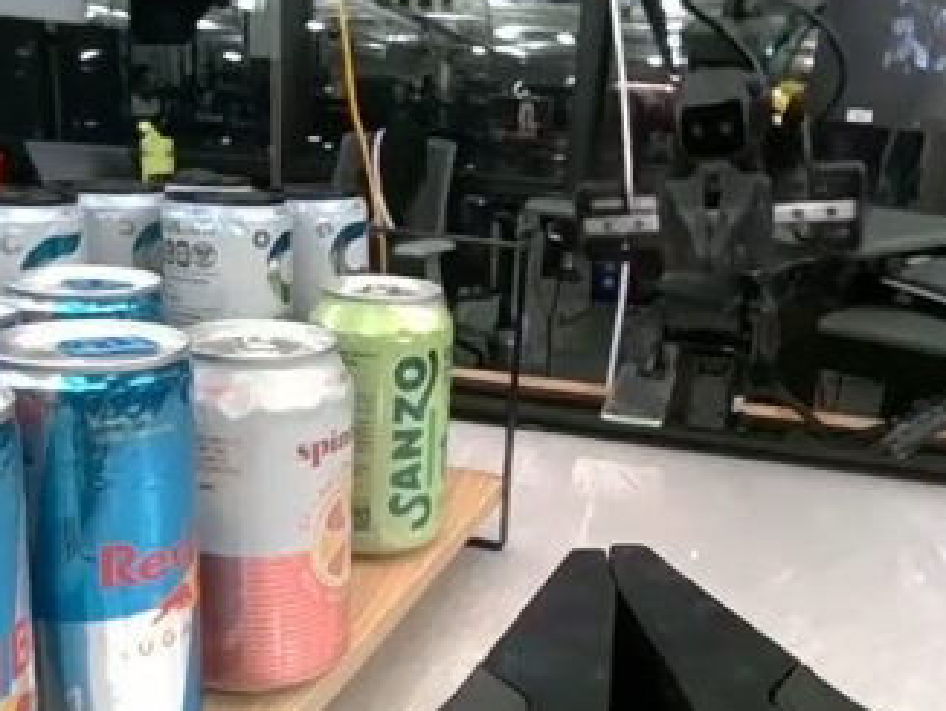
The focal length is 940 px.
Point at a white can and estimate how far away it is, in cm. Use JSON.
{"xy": [274, 384], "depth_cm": 29.0}
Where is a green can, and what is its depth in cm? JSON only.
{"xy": [381, 311], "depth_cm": 39.5}
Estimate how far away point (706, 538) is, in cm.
59.1
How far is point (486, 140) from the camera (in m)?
3.364
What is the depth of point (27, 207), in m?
0.357
